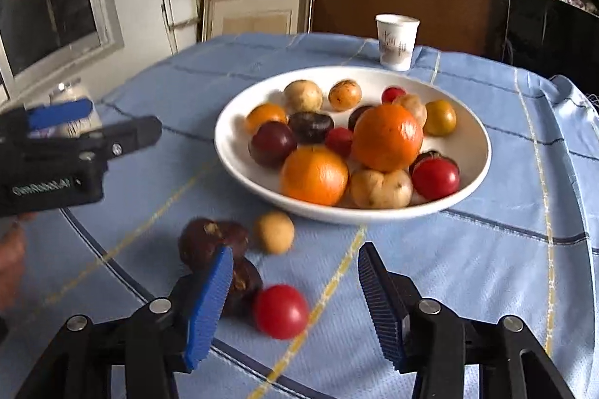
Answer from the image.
> How wide does the small tan fruit at (274, 227) measure? I need it in centimetres.
approx. 2.4 centimetres
> What's the camera depth reading for the paper cup? I need it in centimetres.
approx. 41.5 centimetres
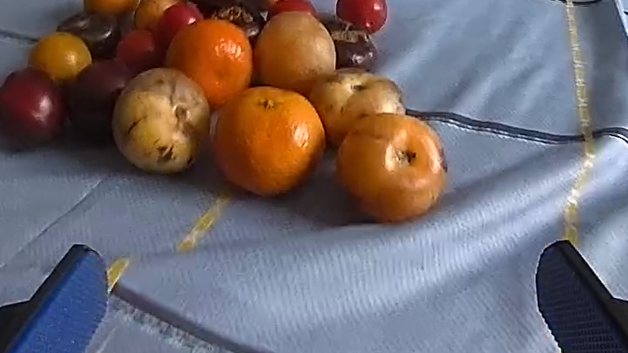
> How wide does the orange fruit at (269, 134) measure? I need it in centimetres.
approx. 4.6 centimetres
> What's the camera depth reading for the orange fruit at (269, 134)? I need it in centimetres.
approx. 21.3 centimetres
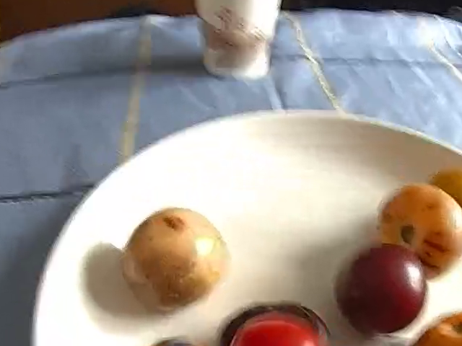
> How wide does the red fruit at (383, 282) measure? I need it in centimetres.
approx. 3.8 centimetres
> What's the camera depth reading for the white paper cup at (239, 2)? I need it in centimetres.
approx. 30.6 centimetres
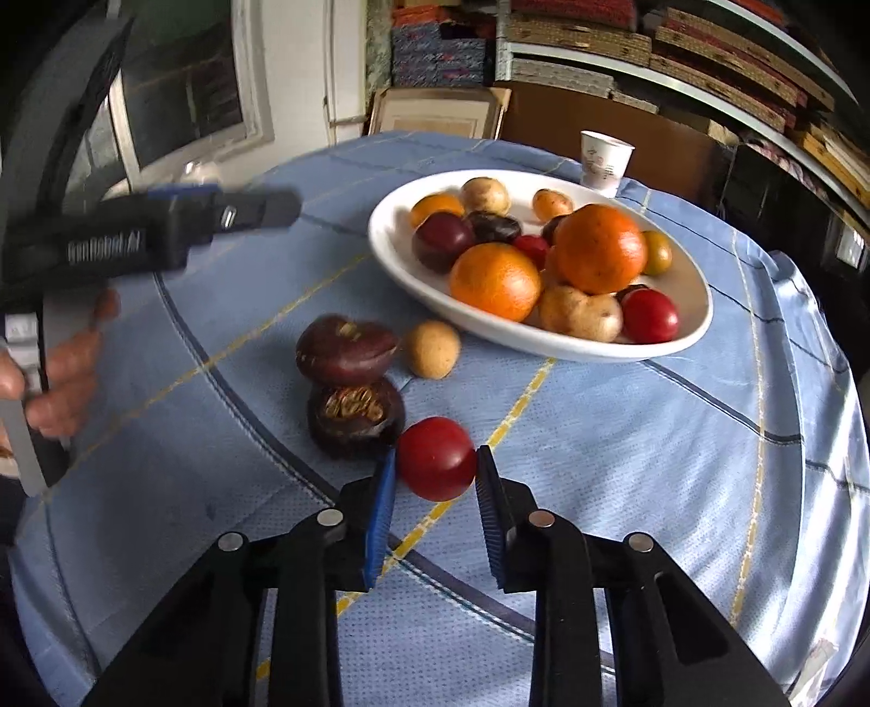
> How wide does the small red tomato at (436, 460) measure? I need it in centimetres.
approx. 3.0 centimetres
> What's the camera depth reading for the white plate? I need it in centimetres.
approx. 20.2 centimetres
